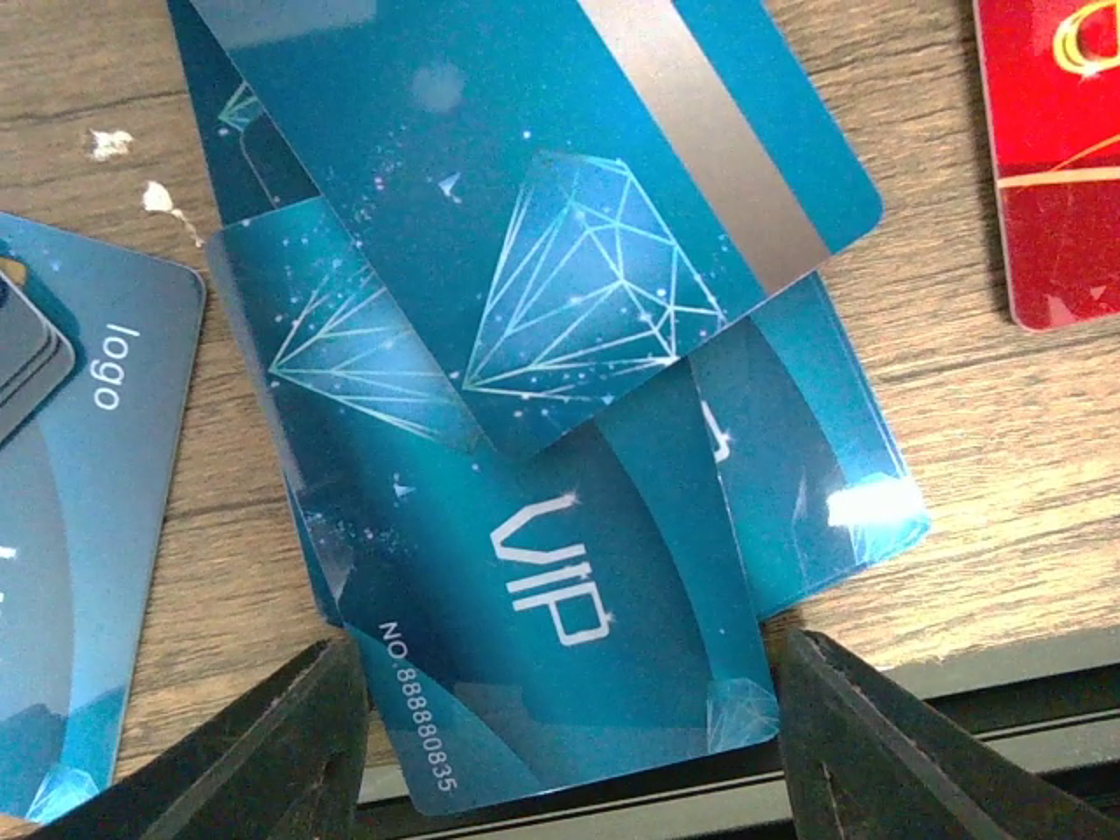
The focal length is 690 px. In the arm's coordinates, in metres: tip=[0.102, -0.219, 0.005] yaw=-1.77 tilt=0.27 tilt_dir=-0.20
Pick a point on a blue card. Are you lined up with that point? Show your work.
Blue card: pixel (578, 184)
Going straight down, the gripper lands at: (571, 675)
Offset right in the image ≈ 0.001 m
Offset up in the image ≈ 0.065 m
Image right, in the arm's axes = (cos(yaw), sin(yaw)) = (cos(-1.77), sin(-1.77)) = (-0.198, -0.980)
Image up, in the arm's axes = (-sin(yaw), cos(yaw)) = (0.980, -0.198)
Move = offset right * image right + offset up * image up = 0.001 * (-0.198, -0.980) + 0.065 * (0.980, -0.198) = (0.064, -0.014) m
Goal = tip + move = (0.102, -0.219) + (0.064, -0.014) = (0.166, -0.233) m
Length of the move = sqrt(0.064^2 + (-0.014)^2) = 0.066 m
Lined up (within 0.02 m)? 0.066 >= 0.02, so no
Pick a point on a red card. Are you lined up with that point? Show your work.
Red card: pixel (1047, 51)
Going straight down, the gripper lands at: (571, 675)
Offset right in the image ≈ 0.057 m
Offset up in the image ≈ 0.079 m
Image right, in the arm's axes = (cos(yaw), sin(yaw)) = (cos(-1.77), sin(-1.77)) = (-0.198, -0.980)
Image up, in the arm's axes = (-sin(yaw), cos(yaw)) = (0.980, -0.198)
Move = offset right * image right + offset up * image up = 0.057 * (-0.198, -0.980) + 0.079 * (0.980, -0.198) = (0.066, -0.072) m
Goal = tip + move = (0.102, -0.219) + (0.066, -0.072) = (0.168, -0.291) m
Length of the move = sqrt(0.066^2 + (-0.072)^2) = 0.098 m
Lined up (within 0.02 m)? 0.098 >= 0.02, so no
